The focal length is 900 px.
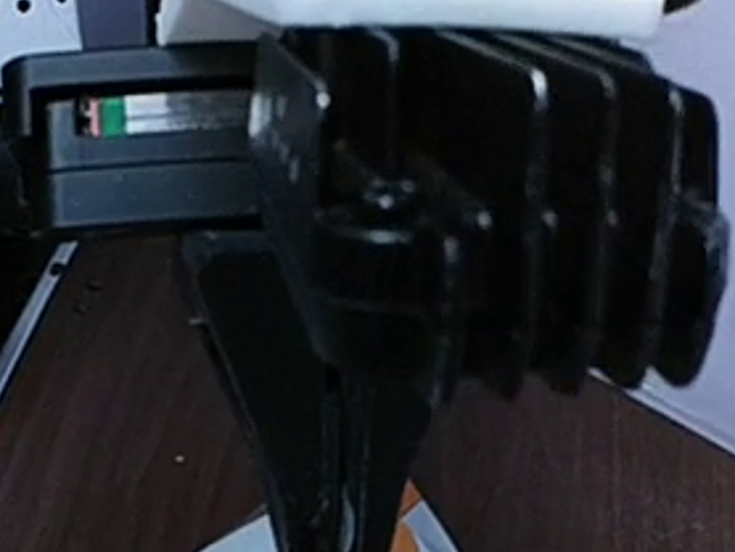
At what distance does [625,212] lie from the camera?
0.06 meters

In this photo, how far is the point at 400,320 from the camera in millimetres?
63

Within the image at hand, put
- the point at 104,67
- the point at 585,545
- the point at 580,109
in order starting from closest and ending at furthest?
the point at 580,109 < the point at 104,67 < the point at 585,545

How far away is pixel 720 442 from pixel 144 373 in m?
0.48

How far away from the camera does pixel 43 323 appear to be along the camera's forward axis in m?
0.48

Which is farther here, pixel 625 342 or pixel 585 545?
pixel 585 545

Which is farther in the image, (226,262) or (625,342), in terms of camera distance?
(226,262)

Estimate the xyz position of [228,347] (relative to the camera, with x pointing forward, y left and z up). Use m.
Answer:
(0.135, 0.021, -0.011)

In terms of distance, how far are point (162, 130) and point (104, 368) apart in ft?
1.25

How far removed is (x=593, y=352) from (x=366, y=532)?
0.09 metres

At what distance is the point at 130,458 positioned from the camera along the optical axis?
1.497 ft

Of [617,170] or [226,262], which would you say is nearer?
[617,170]

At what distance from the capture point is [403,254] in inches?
2.42

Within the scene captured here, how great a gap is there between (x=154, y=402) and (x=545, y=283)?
1.462ft

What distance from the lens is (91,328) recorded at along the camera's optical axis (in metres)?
0.49

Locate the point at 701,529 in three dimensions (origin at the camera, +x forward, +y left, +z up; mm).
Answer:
(634, -258, -186)

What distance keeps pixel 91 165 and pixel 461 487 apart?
460 millimetres

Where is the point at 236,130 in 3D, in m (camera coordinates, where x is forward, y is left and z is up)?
(0.125, 0.018, 0.021)

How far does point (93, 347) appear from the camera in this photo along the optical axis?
0.49 m

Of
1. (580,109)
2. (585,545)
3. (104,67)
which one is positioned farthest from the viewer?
(585,545)

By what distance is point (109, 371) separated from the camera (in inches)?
18.93

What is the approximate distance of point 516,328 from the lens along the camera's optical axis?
0.06 metres

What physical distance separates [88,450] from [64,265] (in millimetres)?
119
